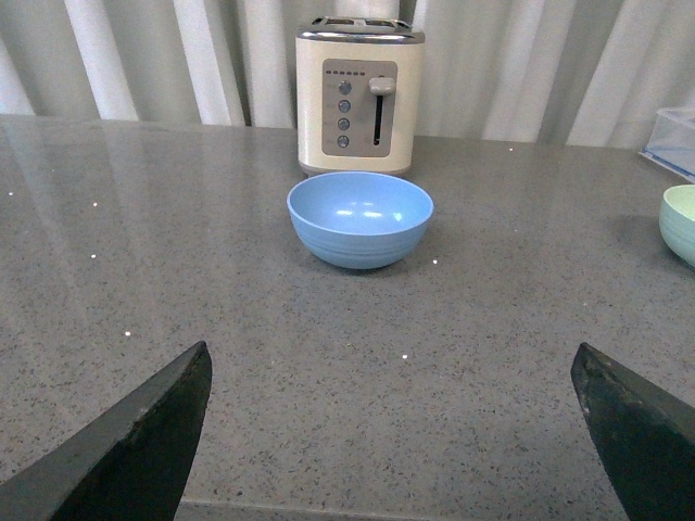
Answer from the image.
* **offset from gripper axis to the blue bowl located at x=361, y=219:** Right 0.6 cm and down 11.4 cm.
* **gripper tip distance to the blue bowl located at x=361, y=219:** 35.8 cm.
